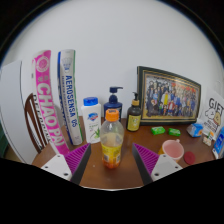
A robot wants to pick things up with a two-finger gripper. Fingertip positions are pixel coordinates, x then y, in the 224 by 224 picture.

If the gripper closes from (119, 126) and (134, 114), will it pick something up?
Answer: No

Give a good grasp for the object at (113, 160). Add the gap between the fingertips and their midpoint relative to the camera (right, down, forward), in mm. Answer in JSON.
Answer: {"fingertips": [[99, 124], [124, 124]], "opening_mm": 62, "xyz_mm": [-2, 32, 210]}

